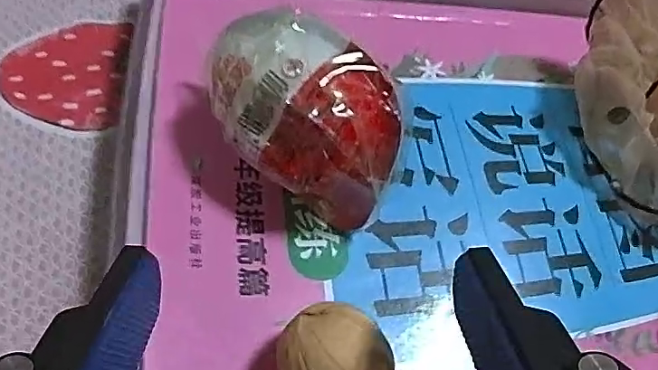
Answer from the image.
To grasp the red egg toy, the gripper must open about 4.7cm.
The length of the red egg toy is about 6.7cm.
